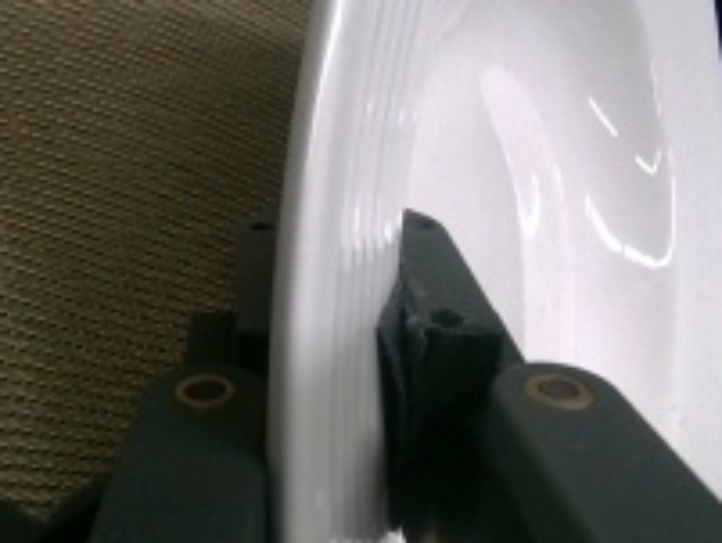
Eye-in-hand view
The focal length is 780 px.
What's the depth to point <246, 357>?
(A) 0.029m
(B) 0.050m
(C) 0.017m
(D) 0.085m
D
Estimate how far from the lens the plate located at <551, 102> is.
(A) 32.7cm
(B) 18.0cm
B
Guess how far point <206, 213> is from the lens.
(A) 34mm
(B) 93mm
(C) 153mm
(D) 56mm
C
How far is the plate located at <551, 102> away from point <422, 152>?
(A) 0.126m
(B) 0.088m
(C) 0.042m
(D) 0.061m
C
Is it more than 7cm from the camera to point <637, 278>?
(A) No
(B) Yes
B
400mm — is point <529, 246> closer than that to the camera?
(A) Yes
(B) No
A
